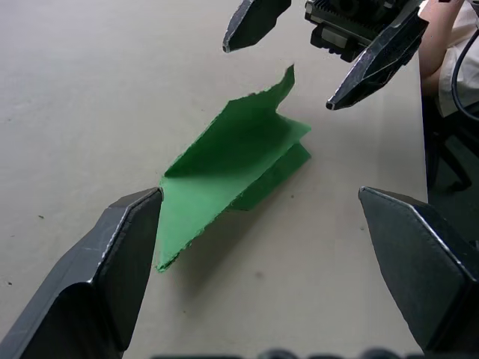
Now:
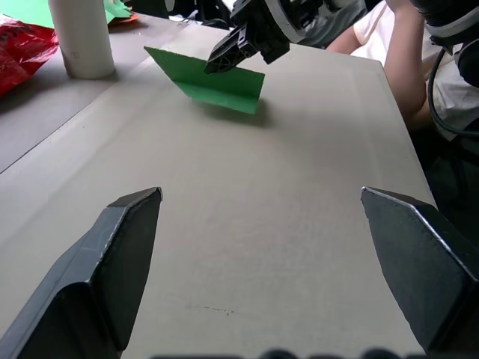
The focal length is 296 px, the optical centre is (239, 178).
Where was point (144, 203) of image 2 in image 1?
on the gripper
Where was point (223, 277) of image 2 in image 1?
[223, 102]
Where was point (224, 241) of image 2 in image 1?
[230, 77]
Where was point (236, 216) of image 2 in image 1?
[247, 64]
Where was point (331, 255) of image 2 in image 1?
[320, 122]
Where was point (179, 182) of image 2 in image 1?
[199, 20]
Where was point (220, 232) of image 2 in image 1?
[229, 70]
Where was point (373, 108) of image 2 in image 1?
hidden
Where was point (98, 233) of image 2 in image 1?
on the gripper
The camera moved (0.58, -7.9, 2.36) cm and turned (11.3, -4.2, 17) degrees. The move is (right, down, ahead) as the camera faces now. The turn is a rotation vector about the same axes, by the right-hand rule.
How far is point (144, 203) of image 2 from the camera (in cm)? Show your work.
Same point in image 1: it moves with the camera, so can't triangulate
Depth by eye ≈ 8.3 cm
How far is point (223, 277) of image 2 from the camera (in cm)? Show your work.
Same point in image 1: (223, 102)
Lens distortion: small
Without the rotation = (223, 102) rotated by (-11.3, 4.2, -17) degrees = (232, 166)
Parallax in y = 166 − 277 = -111 px
Pixels from centre = 166 − 178 = -12 px
Depth = (focal length × move down − pixels from centre × move ahead) ÷ parallax = (296 × (-7.9) − (-12) × 2.36) ÷ (-111) = (-2338.4 − (-28.32)) ÷ (-111) = -2310.08 ÷ (-111) = 20.8 cm
